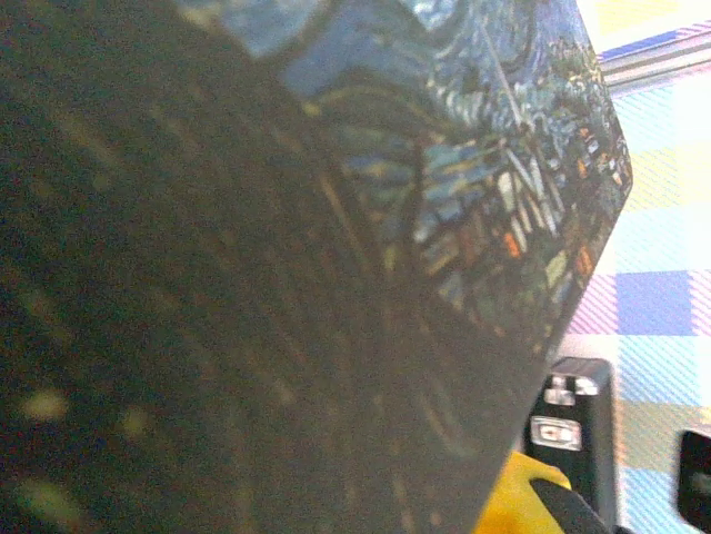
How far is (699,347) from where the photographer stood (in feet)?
1.82

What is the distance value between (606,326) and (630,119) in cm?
30.5

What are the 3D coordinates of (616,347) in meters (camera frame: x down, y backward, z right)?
(0.111, -0.606, 0.374)

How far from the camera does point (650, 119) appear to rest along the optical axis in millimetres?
618

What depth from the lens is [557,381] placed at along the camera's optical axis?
41.6cm

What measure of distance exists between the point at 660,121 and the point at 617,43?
12.5 centimetres

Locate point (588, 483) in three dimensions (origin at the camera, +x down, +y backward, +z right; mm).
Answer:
(195, -391, 217)

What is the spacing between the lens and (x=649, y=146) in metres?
0.62

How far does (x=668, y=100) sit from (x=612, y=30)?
13.5 centimetres

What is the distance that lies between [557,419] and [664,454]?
278 mm

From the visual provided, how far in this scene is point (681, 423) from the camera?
55.5 centimetres

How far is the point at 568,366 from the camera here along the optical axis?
0.48m

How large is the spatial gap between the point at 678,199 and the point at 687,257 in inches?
3.17

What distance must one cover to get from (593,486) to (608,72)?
56.2 centimetres

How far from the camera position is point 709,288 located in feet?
1.83

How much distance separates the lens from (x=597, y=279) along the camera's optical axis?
630 millimetres

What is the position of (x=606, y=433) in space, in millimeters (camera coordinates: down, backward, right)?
(165, -434, 258)

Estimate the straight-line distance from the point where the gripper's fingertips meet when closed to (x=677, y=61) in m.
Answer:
0.74

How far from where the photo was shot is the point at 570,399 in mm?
407
